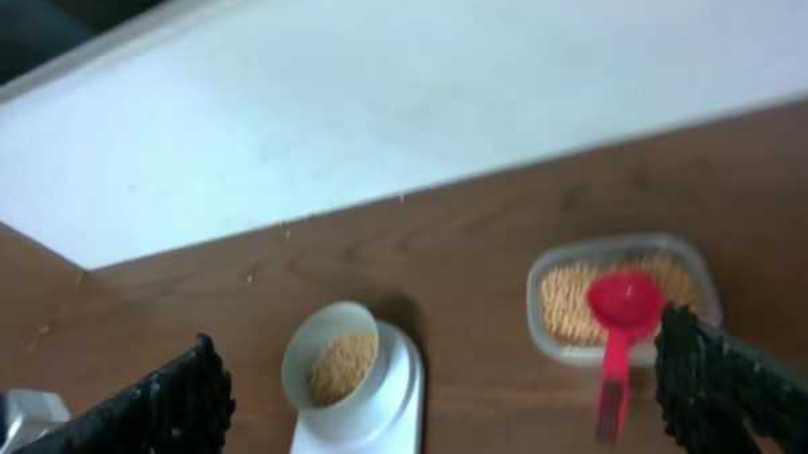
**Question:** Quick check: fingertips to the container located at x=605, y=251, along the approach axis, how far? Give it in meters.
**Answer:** The container located at x=605, y=251 is 0.315 m ahead.

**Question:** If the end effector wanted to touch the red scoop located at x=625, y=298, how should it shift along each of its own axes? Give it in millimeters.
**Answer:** It's 185 mm right, 173 mm down and 265 mm forward.

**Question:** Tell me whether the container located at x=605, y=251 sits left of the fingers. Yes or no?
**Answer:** No.

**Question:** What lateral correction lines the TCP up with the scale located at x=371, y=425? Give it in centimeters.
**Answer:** Just about 5.8 cm left.

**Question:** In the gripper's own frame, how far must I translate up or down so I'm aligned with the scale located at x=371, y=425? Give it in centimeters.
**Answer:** In gripper coordinates, the vertical correction needed to align with the scale located at x=371, y=425 is 32.1 cm down.

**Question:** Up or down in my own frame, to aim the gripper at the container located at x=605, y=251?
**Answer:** Go down.

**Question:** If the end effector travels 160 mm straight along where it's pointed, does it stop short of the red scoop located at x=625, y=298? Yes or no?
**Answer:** Yes.

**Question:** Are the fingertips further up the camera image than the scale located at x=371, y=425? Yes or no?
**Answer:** Yes.

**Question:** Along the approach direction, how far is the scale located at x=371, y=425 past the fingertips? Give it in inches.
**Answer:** About 9.7 in, forward only.

